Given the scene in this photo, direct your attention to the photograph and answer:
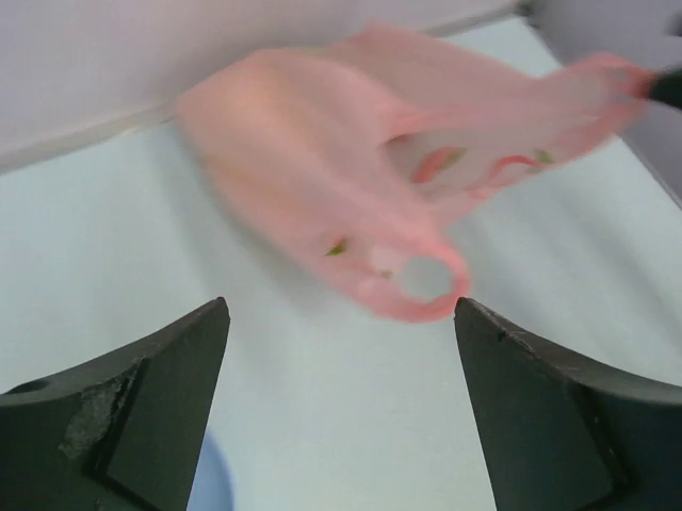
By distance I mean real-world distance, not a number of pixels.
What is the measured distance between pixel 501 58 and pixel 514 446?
2.468 ft

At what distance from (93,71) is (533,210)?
582 millimetres

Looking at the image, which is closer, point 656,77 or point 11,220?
point 656,77

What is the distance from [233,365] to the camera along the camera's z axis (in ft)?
1.41

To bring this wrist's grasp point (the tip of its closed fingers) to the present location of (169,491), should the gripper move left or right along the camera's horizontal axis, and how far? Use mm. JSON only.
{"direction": "left", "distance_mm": 41}

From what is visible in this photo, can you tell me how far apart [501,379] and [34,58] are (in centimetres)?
49.5

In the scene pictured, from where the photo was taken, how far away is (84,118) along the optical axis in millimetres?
480

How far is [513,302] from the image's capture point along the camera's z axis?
534 mm

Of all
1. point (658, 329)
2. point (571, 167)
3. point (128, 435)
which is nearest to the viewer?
point (128, 435)

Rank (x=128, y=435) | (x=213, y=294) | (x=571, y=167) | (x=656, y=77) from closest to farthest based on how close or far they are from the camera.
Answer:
(x=128, y=435) < (x=656, y=77) < (x=213, y=294) < (x=571, y=167)

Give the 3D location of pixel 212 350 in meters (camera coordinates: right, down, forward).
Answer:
(-0.043, 0.031, 0.132)

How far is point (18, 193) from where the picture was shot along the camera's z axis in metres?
0.45

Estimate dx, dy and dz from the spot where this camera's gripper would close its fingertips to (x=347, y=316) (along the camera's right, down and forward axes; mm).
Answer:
(5, 53, 326)

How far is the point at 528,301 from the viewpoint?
1.773ft

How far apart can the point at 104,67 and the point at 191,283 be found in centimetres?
25.1

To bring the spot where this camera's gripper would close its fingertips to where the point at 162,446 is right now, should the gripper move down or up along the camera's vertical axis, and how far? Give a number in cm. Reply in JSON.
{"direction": "down", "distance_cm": 2.7}

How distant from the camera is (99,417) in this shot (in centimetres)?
7.1

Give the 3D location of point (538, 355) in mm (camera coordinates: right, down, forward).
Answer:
(44, 23, 94)

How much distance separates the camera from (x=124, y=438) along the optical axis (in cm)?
7.9

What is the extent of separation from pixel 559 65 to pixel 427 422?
66.9 centimetres

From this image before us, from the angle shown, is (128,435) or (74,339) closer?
(128,435)

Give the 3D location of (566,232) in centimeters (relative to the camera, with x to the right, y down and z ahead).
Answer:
(32.2, -3.3, 59.7)

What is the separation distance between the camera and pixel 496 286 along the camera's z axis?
1.760 ft

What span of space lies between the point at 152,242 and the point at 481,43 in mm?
622

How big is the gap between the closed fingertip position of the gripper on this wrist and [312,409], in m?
0.32

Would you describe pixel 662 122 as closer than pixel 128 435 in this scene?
No

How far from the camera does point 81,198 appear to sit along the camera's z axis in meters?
0.46
